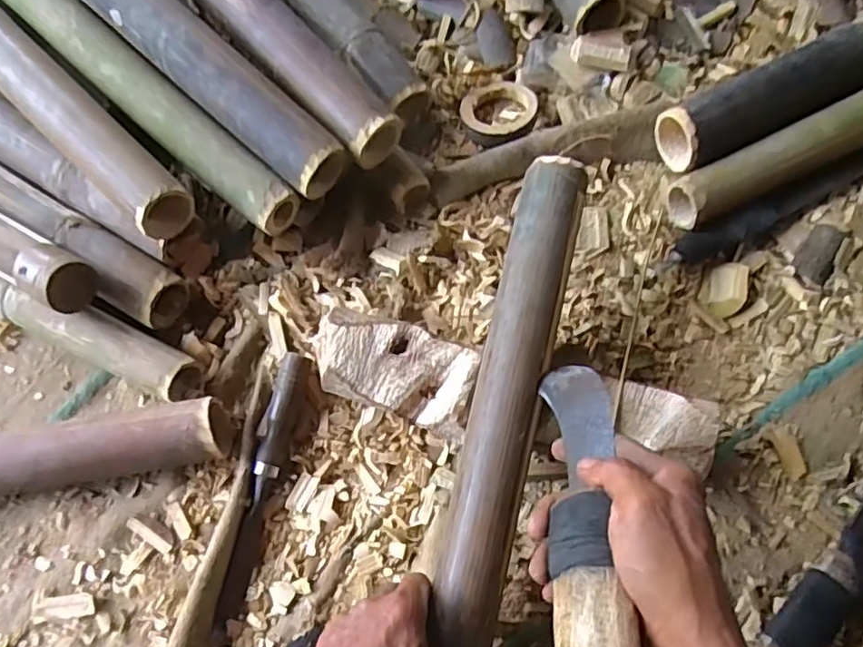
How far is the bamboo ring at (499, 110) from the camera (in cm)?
60.6
